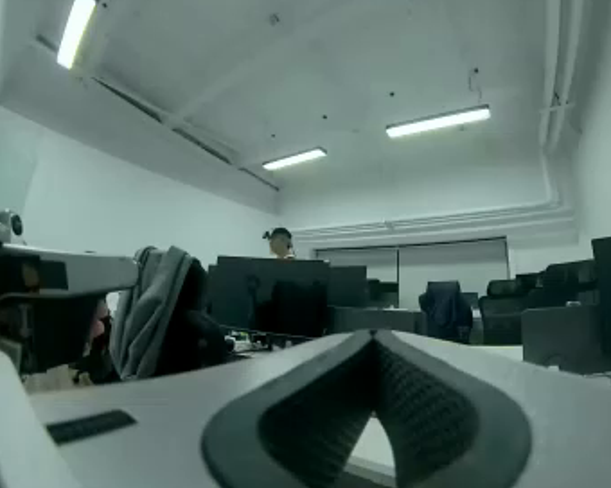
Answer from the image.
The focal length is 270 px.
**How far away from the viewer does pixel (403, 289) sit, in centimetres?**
406.3 centimetres

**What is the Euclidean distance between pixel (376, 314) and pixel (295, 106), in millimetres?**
3167 millimetres

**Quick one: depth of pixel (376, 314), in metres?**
1.101 metres

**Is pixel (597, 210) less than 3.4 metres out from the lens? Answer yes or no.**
yes

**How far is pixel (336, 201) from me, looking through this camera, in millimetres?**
4881 millimetres

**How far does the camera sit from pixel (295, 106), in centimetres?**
339.7 centimetres

